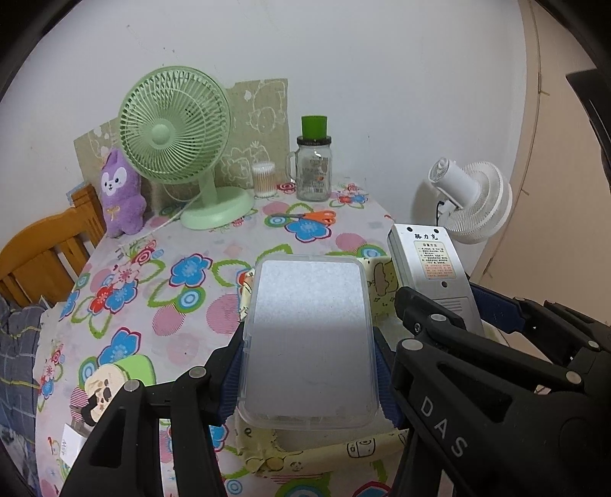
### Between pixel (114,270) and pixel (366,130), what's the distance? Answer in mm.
It's about 698 mm.

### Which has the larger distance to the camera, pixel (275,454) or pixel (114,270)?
Pixel (114,270) is further.

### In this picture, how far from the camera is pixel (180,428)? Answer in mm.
It's about 46 mm away.

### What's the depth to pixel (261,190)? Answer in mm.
The depth is 521 mm.

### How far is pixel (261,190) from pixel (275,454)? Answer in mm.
I get 516 mm.

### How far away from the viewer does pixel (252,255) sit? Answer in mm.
The depth is 369 mm.

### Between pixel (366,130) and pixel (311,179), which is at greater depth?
Farther: pixel (366,130)

